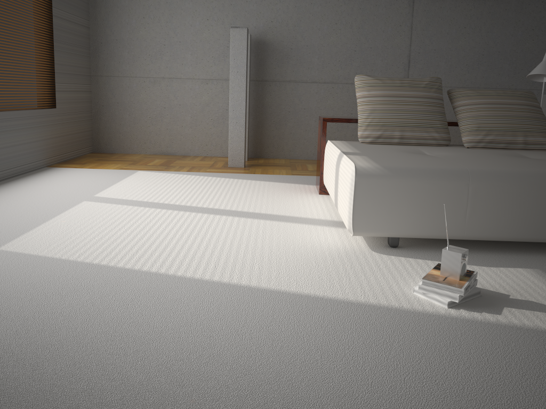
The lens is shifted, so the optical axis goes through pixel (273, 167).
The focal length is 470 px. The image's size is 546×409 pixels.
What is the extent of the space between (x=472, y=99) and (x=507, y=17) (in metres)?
3.09

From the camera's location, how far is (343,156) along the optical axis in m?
3.23

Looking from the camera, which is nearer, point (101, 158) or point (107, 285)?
point (107, 285)

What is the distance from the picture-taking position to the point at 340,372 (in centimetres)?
158

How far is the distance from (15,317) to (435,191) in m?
2.21

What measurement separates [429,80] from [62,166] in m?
4.15

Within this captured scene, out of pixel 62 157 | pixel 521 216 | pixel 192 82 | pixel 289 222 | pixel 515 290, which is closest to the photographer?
pixel 515 290

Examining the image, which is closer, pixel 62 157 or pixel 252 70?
pixel 62 157

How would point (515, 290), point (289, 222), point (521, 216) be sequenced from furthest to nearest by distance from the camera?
point (289, 222), point (521, 216), point (515, 290)

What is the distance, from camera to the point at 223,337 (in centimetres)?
178

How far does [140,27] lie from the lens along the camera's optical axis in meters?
6.51

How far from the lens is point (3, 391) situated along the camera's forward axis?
56.1 inches

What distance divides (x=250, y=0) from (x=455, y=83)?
10.1 ft

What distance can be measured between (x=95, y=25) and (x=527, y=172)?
580cm

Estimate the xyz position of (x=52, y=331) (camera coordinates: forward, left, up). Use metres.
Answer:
(1.78, 0.83, -0.62)

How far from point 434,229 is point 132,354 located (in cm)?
187

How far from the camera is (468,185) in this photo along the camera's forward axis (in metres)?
2.75

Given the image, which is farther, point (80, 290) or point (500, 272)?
point (500, 272)

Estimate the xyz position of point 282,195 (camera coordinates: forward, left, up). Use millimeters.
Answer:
(4323, -90, -260)

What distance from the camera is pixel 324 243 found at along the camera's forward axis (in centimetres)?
296

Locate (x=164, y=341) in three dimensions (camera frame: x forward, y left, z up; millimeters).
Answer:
(1741, 401, -644)

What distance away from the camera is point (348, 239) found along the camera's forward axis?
3.05m

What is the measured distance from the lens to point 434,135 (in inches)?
157
